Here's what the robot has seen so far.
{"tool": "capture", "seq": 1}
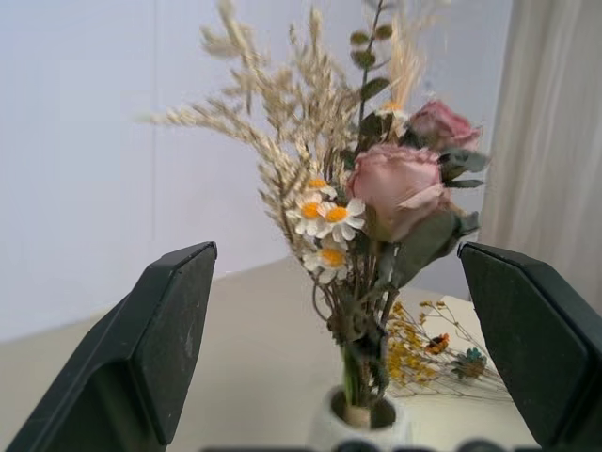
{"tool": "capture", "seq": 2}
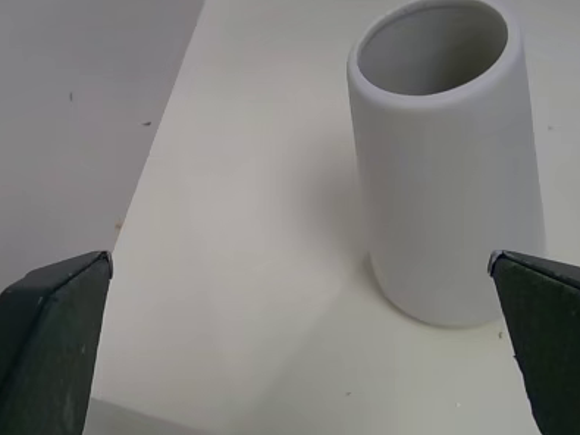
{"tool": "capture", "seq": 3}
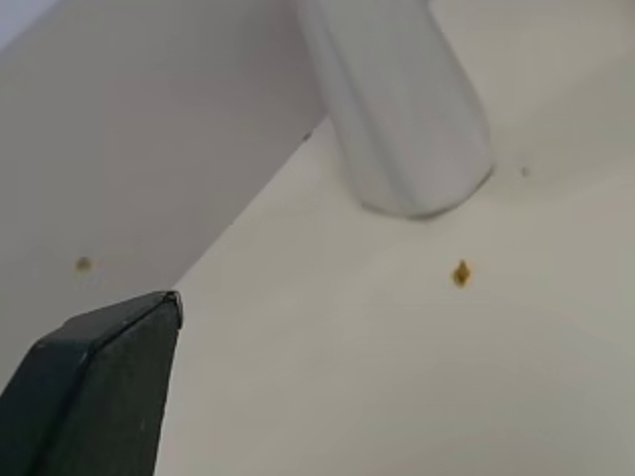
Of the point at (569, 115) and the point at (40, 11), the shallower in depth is the point at (569, 115).
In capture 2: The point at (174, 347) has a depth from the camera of 326 millimetres.
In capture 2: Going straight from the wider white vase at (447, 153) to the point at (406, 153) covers 13 millimetres.
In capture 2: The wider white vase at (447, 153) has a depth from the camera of 195 millimetres.
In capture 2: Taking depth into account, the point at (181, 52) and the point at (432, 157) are 349 millimetres apart.
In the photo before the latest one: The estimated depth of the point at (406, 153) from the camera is 197 millimetres.
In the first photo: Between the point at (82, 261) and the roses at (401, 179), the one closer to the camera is the roses at (401, 179).
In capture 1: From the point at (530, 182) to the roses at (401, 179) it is 1268 millimetres.
